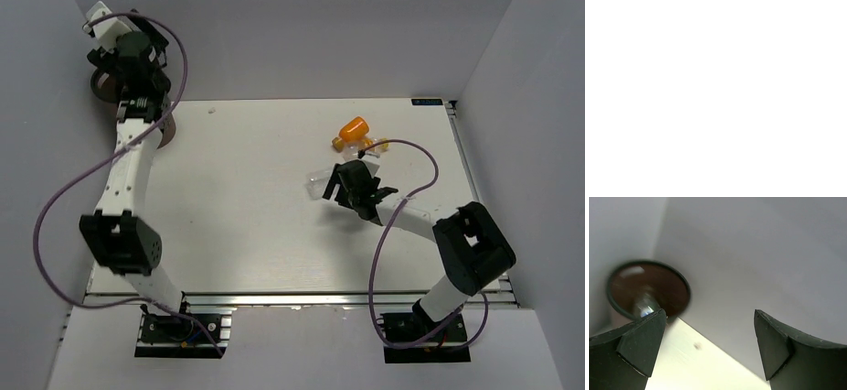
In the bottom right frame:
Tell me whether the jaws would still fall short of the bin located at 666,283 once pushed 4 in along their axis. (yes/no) Yes
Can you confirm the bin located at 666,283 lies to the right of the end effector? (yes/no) No
